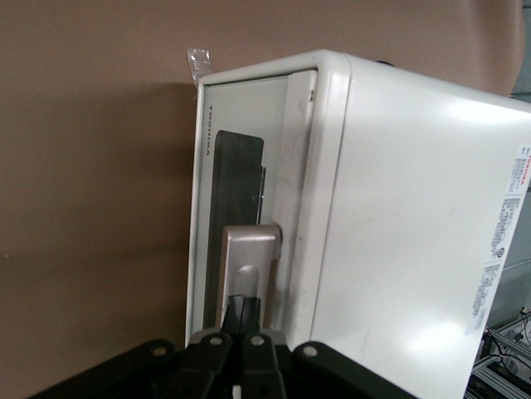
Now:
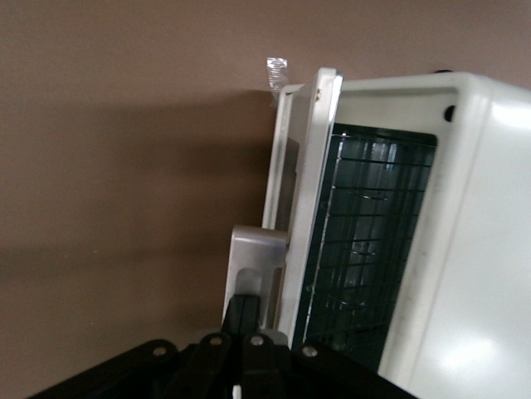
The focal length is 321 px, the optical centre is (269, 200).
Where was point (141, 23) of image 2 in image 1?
[37, 11]
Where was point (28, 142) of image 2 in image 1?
out of view
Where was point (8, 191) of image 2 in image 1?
out of view
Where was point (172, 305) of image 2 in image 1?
[100, 308]
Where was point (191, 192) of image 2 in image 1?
[112, 190]
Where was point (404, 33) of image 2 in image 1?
[334, 24]
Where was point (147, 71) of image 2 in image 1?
[50, 62]
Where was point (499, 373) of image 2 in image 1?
[408, 357]
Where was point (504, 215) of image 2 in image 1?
[389, 198]
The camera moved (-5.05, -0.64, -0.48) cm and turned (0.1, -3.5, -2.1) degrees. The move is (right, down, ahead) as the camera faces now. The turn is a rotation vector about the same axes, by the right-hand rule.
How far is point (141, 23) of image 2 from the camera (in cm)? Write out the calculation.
Same point in image 1: (37, 11)
Lens distortion: small
Without the rotation = (37, 11) rotated by (-0.1, 3.5, 2.1) degrees = (72, 12)
Disparity in x = 72 - 141 = -69 px
Pixels from centre = 72 - 269 = -197 px
Depth = (focal length * move right - pixels from centre * move ahead) / disparity = (321 * (-5.05) - (-197) * (-0.48)) / (-69) = (-1621.05 - 94.56) / (-69) = -1715.61 / (-69) = 24.9 cm
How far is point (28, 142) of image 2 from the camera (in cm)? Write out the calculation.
Same point in image 1: out of view, so can't triangulate
Estimated depth ≈ 23.8 cm
